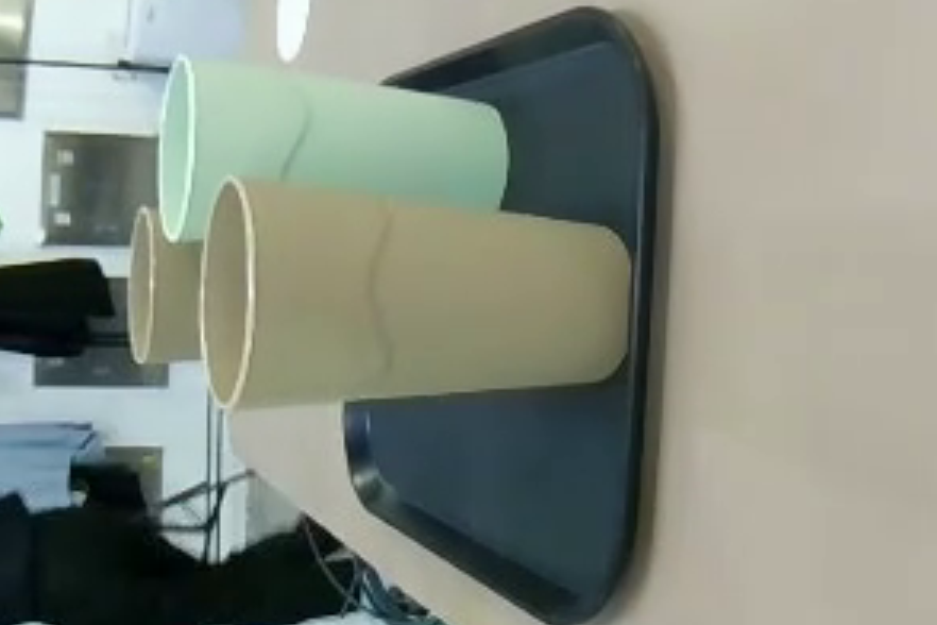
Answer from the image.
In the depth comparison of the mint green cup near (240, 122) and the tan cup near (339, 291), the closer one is the tan cup.
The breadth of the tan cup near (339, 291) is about 6.9 centimeters.
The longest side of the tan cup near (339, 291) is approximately 16.9 centimeters.
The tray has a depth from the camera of 54.4 centimeters.
